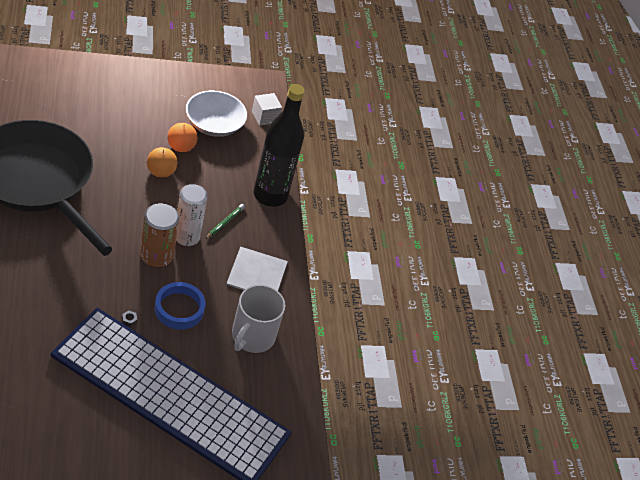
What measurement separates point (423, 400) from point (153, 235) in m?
1.30

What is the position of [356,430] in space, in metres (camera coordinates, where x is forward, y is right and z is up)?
(2.818, 0.103, -0.538)

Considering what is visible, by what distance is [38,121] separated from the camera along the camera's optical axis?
82.26 inches

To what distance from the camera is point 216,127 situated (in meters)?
2.25

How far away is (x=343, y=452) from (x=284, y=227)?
36.06 inches

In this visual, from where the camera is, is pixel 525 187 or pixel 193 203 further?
pixel 525 187

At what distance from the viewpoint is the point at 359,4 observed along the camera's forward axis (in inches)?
162.41

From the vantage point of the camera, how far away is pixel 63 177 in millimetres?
2059

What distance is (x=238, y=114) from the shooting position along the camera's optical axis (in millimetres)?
2262

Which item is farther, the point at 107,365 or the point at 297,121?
the point at 297,121

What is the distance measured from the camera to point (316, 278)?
3143 millimetres

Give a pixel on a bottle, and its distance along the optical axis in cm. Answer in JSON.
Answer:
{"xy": [281, 152], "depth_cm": 200.8}

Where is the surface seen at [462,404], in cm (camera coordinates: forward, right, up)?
(294.9, 42.1, -48.6)

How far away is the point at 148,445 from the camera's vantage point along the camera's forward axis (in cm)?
171.6

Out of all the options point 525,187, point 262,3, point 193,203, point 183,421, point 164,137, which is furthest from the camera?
point 262,3

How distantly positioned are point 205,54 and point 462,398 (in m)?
1.63

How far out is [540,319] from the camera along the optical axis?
10.579 ft

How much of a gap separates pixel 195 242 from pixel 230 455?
0.48m
